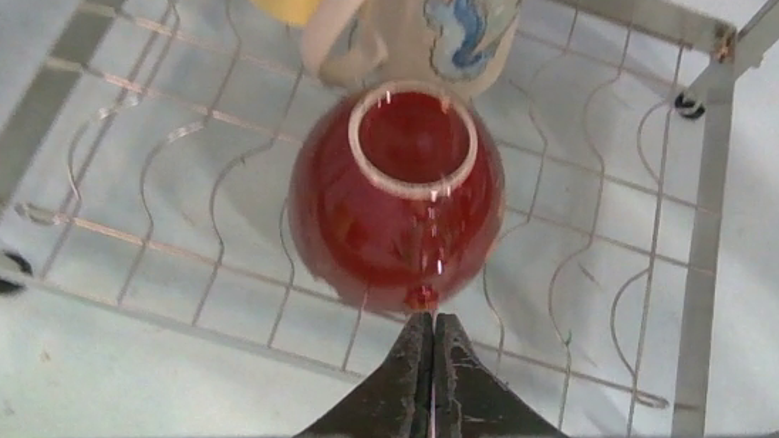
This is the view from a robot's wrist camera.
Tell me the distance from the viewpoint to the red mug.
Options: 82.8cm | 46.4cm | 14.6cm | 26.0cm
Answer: 26.0cm
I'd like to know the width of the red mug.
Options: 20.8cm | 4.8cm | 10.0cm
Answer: 10.0cm
